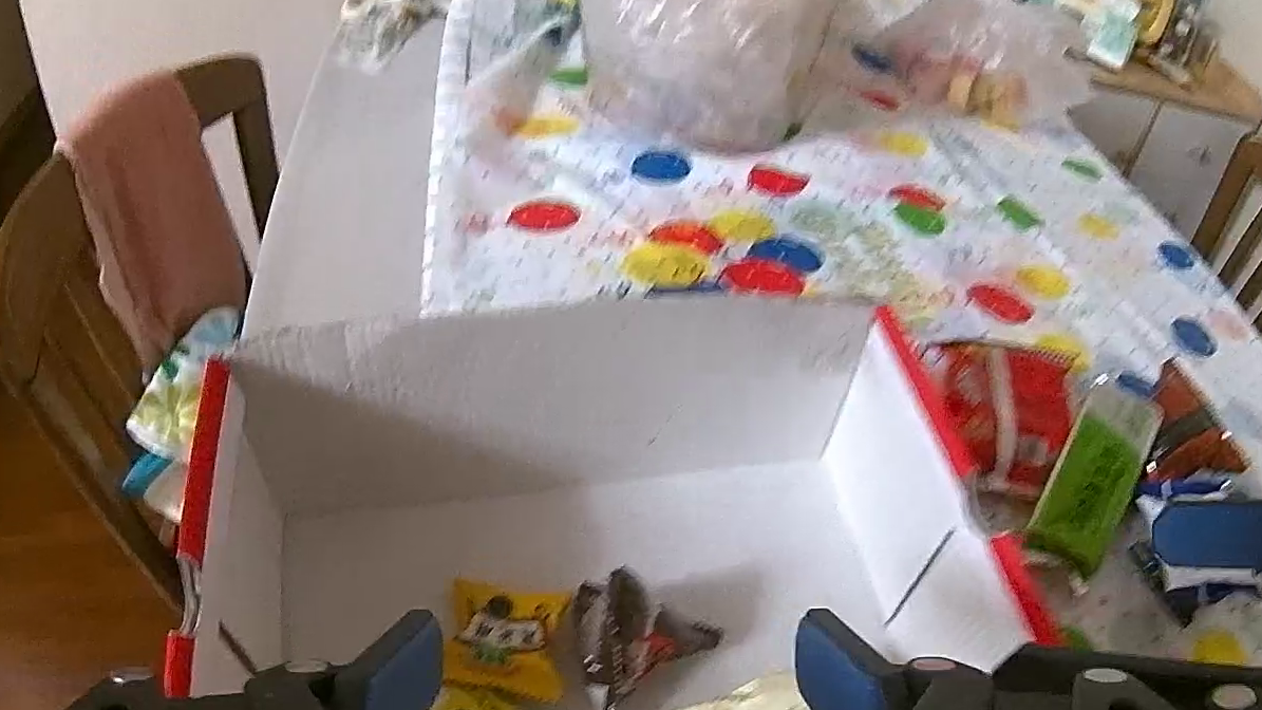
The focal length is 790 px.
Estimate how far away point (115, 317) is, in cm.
62.8
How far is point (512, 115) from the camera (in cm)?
60.9
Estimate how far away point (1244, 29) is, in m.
0.90
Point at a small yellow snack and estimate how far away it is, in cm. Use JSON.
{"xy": [503, 630], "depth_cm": 30.5}
